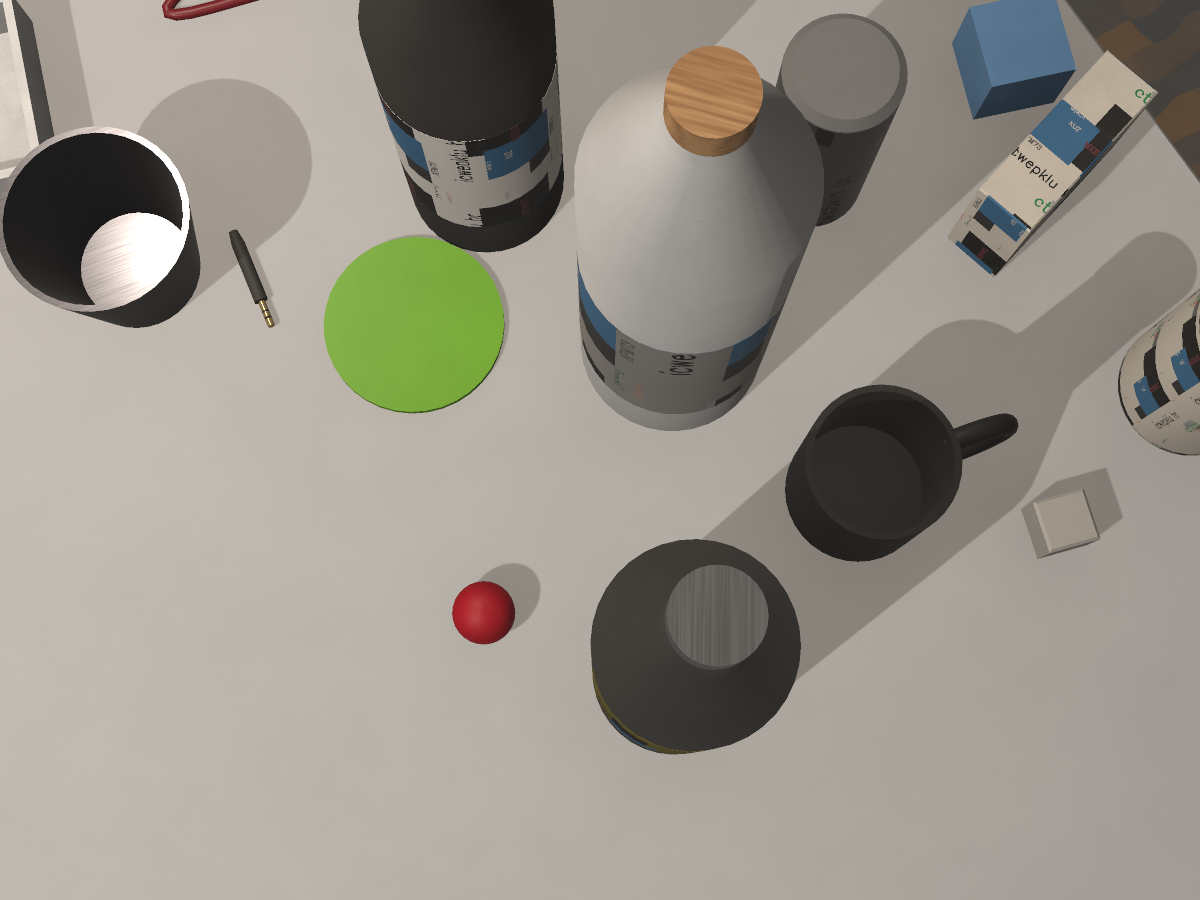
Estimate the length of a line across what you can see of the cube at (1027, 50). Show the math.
Physical size ≈ 5.5 cm
Endpoints: (958, 66), (1068, 42)
Size in pixels = √((1068 − 958)² + (66 − 42)²) = 113 px
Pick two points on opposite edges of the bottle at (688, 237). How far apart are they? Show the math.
Physical size ≈ 8.5 cm
Endpoints: (574, 193), (793, 279)
Size in pixels = √((793 − 574)² + (279 − 193)²) = 235 px
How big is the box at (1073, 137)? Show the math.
Physical size ≈ 11.2 cm
Endpoints: (967, 254), (1134, 72)
Size in pixels = √((1134 − 967)² + (254 − 72)²) = 247 px
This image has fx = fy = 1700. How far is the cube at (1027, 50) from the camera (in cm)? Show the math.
Distance from the camera = focal length × physical size ÷ size in pixels = 1700 × 5.5 ÷ 113 = 82.7 cm
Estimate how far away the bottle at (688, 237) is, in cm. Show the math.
Distance from the camera = focal length × physical size ÷ size in pixels = 1700 × 8.5 ÷ 235 = 61.5 cm
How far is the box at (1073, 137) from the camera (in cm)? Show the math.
Distance from the camera = focal length × physical size ÷ size in pixels = 1700 × 11.2 ÷ 247 = 77.1 cm
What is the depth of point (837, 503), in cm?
80.7
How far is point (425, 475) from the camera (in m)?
0.81
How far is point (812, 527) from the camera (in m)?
0.78
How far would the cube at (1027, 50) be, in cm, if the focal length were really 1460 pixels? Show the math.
Distance from the camera = focal length × physical size ÷ size in pixels = 1460 × 5.5 ÷ 113 = 71.1 cm
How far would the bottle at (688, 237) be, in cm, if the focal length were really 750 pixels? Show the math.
Distance from the camera = focal length × physical size ÷ size in pixels = 750 × 8.5 ÷ 235 = 27.1 cm
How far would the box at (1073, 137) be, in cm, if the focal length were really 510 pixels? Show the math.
Distance from the camera = focal length × physical size ÷ size in pixels = 510 × 11.2 ÷ 247 = 23.1 cm
